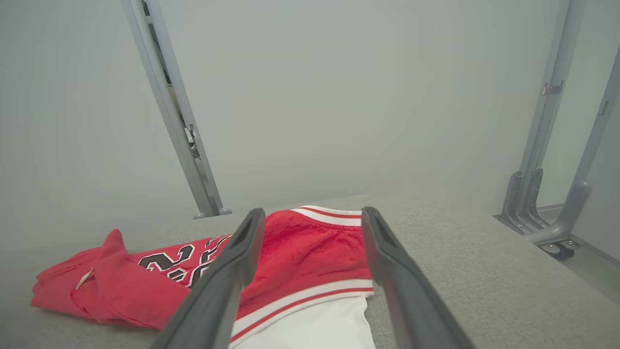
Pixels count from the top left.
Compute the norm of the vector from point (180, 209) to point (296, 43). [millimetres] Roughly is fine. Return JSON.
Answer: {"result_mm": 567}
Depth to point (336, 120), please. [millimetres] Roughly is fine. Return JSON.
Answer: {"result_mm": 652}
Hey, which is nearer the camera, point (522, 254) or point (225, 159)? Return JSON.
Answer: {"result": "point (522, 254)"}
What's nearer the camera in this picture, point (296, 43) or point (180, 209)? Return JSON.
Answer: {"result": "point (296, 43)"}
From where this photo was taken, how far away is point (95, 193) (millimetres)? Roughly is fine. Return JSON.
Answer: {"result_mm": 686}
